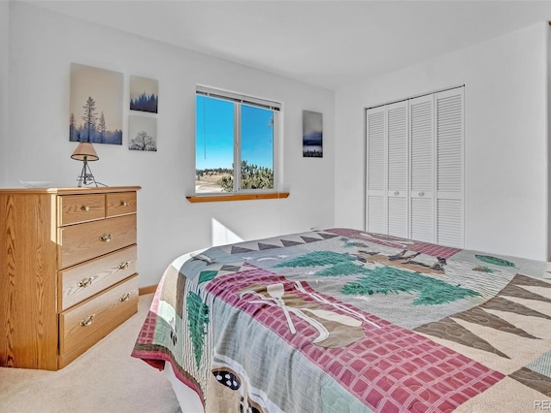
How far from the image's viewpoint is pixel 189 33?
118 inches

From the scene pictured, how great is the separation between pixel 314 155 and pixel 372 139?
0.82m

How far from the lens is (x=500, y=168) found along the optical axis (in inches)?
119

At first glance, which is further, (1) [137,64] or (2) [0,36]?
(1) [137,64]

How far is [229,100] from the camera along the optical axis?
378cm

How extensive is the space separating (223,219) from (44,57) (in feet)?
7.00

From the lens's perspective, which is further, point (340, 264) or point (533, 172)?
point (533, 172)

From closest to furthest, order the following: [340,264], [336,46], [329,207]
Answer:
[340,264] < [336,46] < [329,207]

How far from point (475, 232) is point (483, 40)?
6.34 feet

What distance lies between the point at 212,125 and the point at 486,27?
2877 mm

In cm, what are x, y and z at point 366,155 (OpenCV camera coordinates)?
(128, -72, 441)

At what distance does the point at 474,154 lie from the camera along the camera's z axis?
10.6ft

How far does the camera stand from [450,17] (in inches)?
106

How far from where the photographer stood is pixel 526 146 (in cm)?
285

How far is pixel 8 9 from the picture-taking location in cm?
244

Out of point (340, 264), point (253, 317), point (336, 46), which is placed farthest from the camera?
point (336, 46)

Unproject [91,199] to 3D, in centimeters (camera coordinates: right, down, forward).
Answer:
(-127, -5, 224)

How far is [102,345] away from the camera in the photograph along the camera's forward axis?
2.23 meters

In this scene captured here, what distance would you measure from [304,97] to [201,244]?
2465mm

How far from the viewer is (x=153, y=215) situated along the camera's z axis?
125 inches

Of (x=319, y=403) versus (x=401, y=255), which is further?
(x=401, y=255)

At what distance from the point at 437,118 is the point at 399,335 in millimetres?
3440

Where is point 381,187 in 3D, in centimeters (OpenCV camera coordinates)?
(143, -25, 422)
